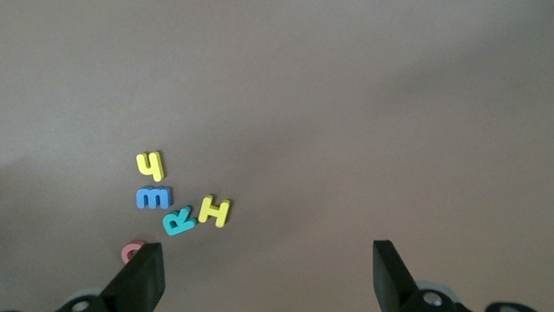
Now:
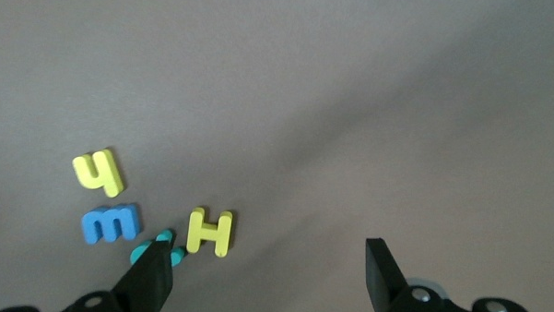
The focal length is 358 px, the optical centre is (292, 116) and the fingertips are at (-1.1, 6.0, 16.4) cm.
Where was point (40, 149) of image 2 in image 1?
[116, 146]
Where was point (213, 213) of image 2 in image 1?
[218, 199]
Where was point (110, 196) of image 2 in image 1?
[156, 180]
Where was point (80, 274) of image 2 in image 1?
[131, 225]
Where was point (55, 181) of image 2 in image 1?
[123, 167]
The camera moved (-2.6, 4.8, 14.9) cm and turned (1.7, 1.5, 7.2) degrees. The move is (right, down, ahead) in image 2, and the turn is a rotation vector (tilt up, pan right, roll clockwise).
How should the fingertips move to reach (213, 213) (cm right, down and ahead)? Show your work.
Match in image 1: (218, 199)
Lens distortion: small
Corrected for the turn = (218, 199) rotated by (-1.7, -1.5, -7.2) degrees = (219, 220)
Shift in y = 220 − 213 = 7 px, too small to triangulate
Estimated depth ≈ 25.9 cm
Right of the camera = (x − centre x) × depth / focal length = (213 − 292) × 25.9 / 358 = -5.7 cm
Down from the camera = (y − centre y) × depth / focal length = (213 − 116) × 25.9 / 358 = 7.0 cm
Offset = (right, down, depth) − fingertips = (-5.7, 7.0, 25.9) − (-1.1, 6.0, 16.4) = (-4.6, 1.0, 9.5) cm
Between the fingers? no
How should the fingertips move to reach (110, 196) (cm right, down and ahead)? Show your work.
Match in image 1: (156, 180)
Lens distortion: small
Corrected for the turn = (156, 180) rotated by (-1.7, -1.5, -7.2) degrees = (154, 209)
Shift in x = 154 − 110 = 44 px
Pixels from centre = 154 − 292 = -138 px
Depth = (focal length × move right − pixels from centre × move ahead) / shift = (358 × (-2.6) − (-138) × 14.9) / 44 = (-930.8 − (-2056.2)) / 44 = 1125.4 / 44 = 25.6 cm
Right of the camera = (x − centre x) × depth / focal length = (110 − 292) × 25.6 / 358 = -13.0 cm
Down from the camera = (y − centre y) × depth / focal length = (196 − 116) × 25.6 / 358 = 5.7 cm
Offset = (right, down, depth) − fingertips = (-13.0, 5.7, 25.6) − (-1.1, 6.0, 16.4) = (-11.9, -0.3, 9.2) cm
Between the fingers? no
